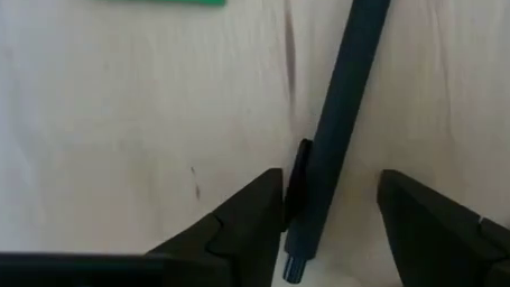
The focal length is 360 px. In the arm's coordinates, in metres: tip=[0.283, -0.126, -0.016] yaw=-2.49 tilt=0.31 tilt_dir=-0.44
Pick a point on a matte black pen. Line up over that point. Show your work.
Matte black pen: pixel (341, 98)
Where the gripper would land: (326, 186)
Gap right in the picture: about 0.004 m
Gap up in the picture: about 0.027 m
Picture right, in the arm's axes = (cos(yaw), sin(yaw)) = (cos(-2.49), sin(-2.49)) = (-0.795, -0.606)
Picture up, in the arm's axes = (-sin(yaw), cos(yaw)) = (0.606, -0.795)
Move = gap right * picture right + gap up * picture up = 0.004 * (-0.795, -0.606) + 0.027 * (0.606, -0.795) = (0.013, -0.024) m
Goal = tip + move = (0.283, -0.126) + (0.013, -0.024) = (0.296, -0.150) m
Length of the move = sqrt(0.013^2 + (-0.024)^2) = 0.027 m
Lined up already (within 0.02 m)? 0.027 >= 0.02, so no
